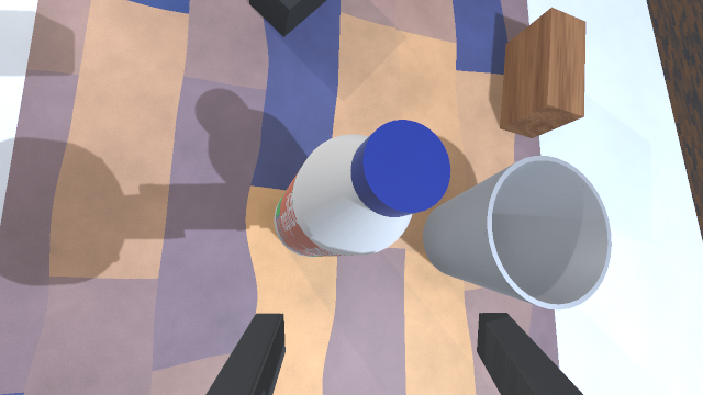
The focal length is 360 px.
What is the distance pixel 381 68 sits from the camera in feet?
1.013

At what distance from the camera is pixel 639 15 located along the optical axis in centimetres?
42.2

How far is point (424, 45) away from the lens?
1.068ft

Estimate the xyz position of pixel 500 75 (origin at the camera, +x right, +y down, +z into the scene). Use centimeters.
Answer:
(14.2, -11.7, 34.6)

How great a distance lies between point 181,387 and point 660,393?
0.419 metres

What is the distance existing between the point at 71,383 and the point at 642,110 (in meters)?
0.557

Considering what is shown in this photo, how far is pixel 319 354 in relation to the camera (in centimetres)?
25.6

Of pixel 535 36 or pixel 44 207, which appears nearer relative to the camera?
pixel 44 207

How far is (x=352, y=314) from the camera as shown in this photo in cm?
26.8

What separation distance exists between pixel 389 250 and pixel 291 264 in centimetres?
7.7

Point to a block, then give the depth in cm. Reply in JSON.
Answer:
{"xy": [544, 75], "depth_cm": 29.3}

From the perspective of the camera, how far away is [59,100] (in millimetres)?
235

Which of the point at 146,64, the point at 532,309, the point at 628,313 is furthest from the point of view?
the point at 628,313

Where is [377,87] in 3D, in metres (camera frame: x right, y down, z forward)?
(0.022, -0.093, 0.305)

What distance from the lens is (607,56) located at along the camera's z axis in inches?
15.56

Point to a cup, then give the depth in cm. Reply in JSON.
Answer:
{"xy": [528, 234], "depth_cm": 27.1}

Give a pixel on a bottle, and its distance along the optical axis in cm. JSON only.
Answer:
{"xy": [379, 178], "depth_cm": 10.9}

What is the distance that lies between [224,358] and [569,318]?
29.2 cm

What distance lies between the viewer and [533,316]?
1.026 feet

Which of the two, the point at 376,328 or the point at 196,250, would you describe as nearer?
the point at 196,250
